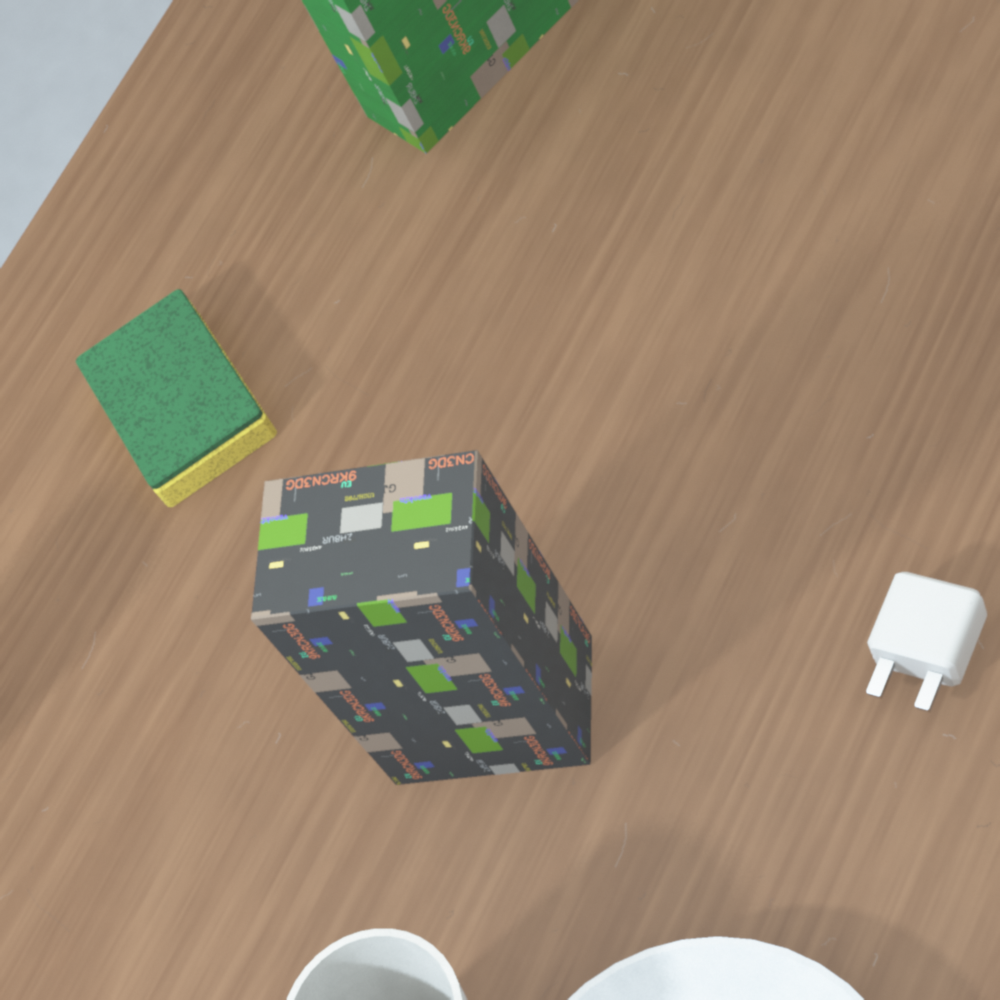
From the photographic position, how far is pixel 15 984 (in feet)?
3.431

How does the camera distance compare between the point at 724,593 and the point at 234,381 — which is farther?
the point at 234,381

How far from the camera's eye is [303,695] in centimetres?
107.7

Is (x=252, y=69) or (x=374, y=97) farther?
(x=252, y=69)

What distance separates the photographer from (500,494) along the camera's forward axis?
93.0cm

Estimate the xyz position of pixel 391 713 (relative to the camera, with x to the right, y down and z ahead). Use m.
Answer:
(-0.047, 0.092, 0.970)

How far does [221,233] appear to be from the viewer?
124.7cm

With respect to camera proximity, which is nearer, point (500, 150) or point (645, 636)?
point (645, 636)

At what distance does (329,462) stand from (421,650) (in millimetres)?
245

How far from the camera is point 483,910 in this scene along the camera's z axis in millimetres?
990

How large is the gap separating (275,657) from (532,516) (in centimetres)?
14.2

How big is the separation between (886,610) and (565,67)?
40.2 cm

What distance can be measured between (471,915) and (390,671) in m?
0.129

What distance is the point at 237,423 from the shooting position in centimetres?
114.2

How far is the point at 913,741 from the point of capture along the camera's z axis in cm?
96.7

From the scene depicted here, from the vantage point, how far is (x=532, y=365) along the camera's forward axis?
1.133 metres

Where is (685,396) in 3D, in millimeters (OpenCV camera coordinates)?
(90, -50, 1095)
